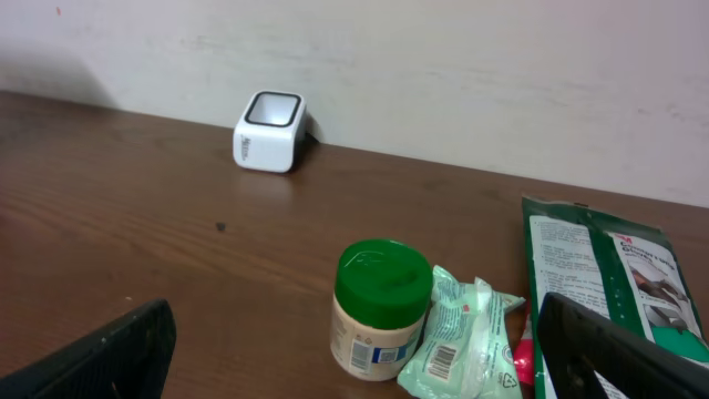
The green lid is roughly 6.0 cm across.
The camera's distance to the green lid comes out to 23.5 cm.
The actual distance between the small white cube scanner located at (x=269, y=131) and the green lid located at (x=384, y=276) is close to 33.4 cm.
